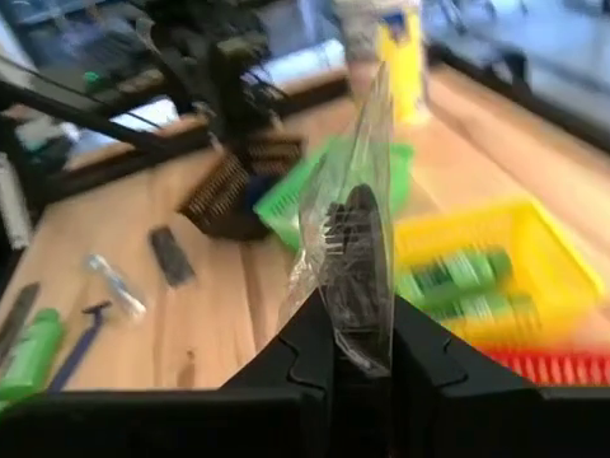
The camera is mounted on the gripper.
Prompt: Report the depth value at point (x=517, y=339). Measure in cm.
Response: 27.2

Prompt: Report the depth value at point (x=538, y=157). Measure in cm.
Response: 46.2

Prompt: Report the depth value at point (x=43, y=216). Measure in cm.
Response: 68.1

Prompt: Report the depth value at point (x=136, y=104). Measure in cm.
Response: 93.6

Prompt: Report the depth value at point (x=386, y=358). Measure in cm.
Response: 7.5

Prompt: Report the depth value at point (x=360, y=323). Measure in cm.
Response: 7.7

